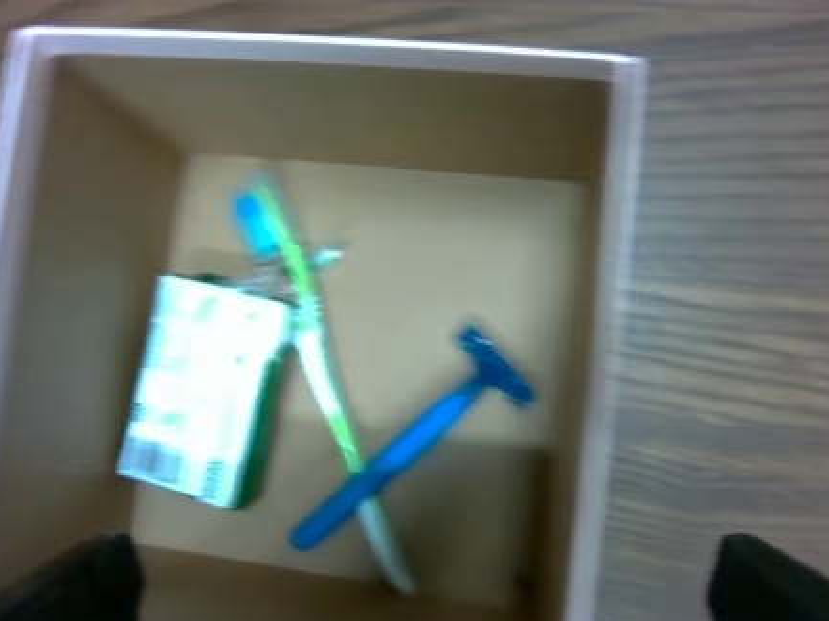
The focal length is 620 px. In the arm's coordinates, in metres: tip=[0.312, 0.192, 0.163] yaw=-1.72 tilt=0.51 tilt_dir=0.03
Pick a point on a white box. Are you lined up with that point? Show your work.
White box: pixel (452, 150)
Where the gripper would land: (457, 451)
Offset right in the image ≈ -0.001 m
Offset up in the image ≈ 0.123 m
Image right, in the arm's axes = (cos(yaw), sin(yaw)) = (cos(-1.72), sin(-1.72)) = (-0.149, -0.989)
Image up, in the arm's axes = (-sin(yaw), cos(yaw)) = (0.989, -0.149)
Move = offset right · image right + offset up · image up = -0.001 · (-0.149, -0.989) + 0.123 · (0.989, -0.149) = (0.122, -0.017) m
Target = tip + move = (0.312, 0.192) + (0.122, -0.017) = (0.434, 0.175) m
Distance to move = √(0.122² + (-0.017)²) = 0.123 m
Lined up (within 0.02 m)? 0.123 ≥ 0.02, so no
